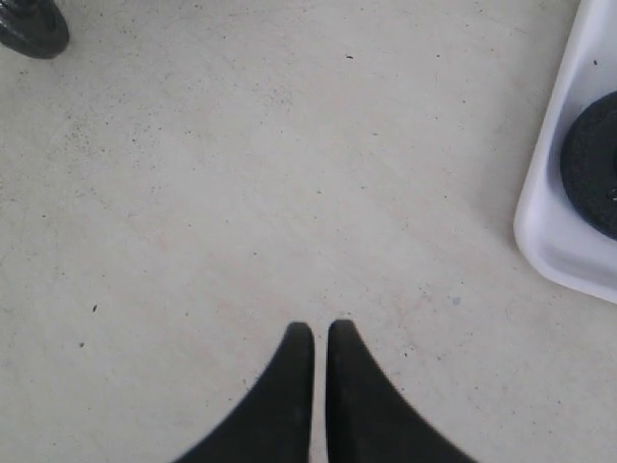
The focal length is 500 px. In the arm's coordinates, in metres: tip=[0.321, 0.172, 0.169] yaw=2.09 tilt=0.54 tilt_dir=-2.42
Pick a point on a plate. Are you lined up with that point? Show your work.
Plate: at (611, 162)
Going straight down, the gripper lands at: (351, 328)
Gap right in the image ≈ 0.144 m
Gap up in the image ≈ 0.095 m
Image right, in the arm's axes = (cos(yaw), sin(yaw)) = (cos(2.09), sin(2.09)) = (-0.496, 0.868)
Image up, in the arm's axes = (-sin(yaw), cos(yaw)) = (-0.868, -0.496)
Move = gap right × image right + gap up × image up = 0.144 × (-0.496, 0.868) + 0.095 × (-0.868, -0.496) = (-0.154, 0.078) m
Goal = tip + move = (0.321, 0.172) + (-0.154, 0.078) = (0.167, 0.250) m
Distance to move = √((-0.154)² + 0.078²) = 0.173 m
Lined up (within 0.02 m)? 0.173 ≥ 0.02, so no
